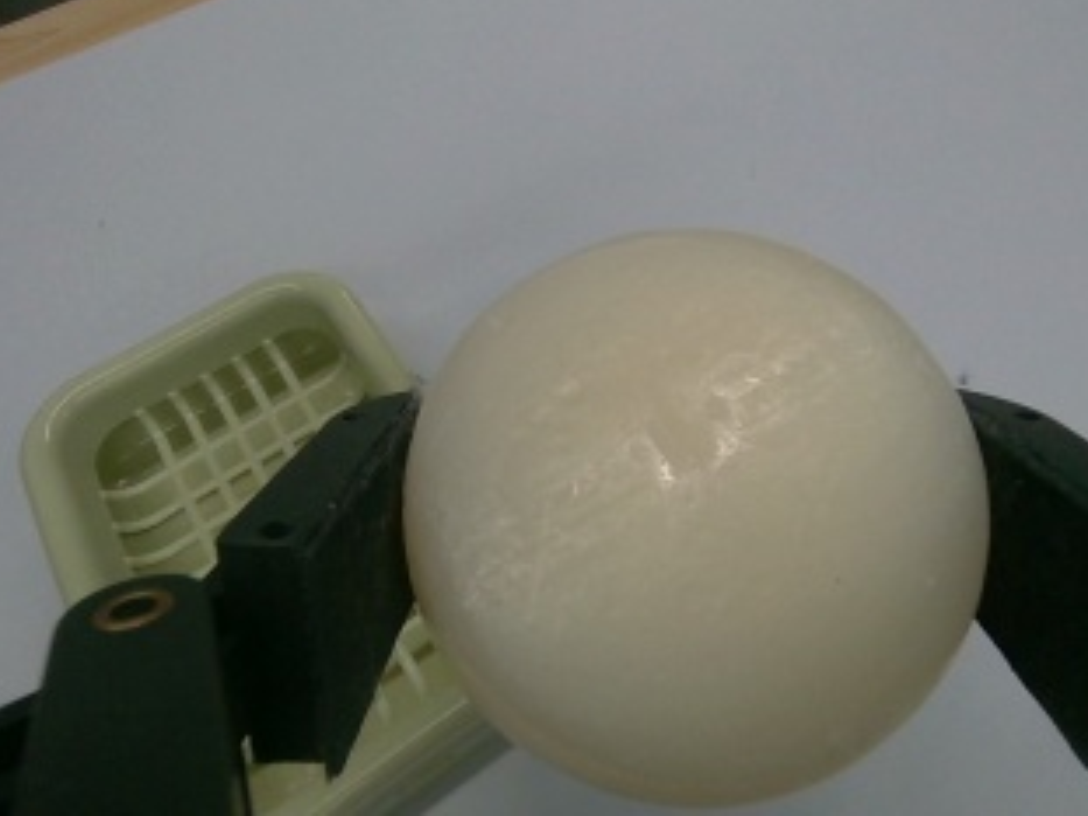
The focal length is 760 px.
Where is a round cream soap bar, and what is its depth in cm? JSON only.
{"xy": [697, 495], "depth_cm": 7.1}
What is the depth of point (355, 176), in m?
0.252
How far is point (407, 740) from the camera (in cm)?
14.3
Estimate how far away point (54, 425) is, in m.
0.176
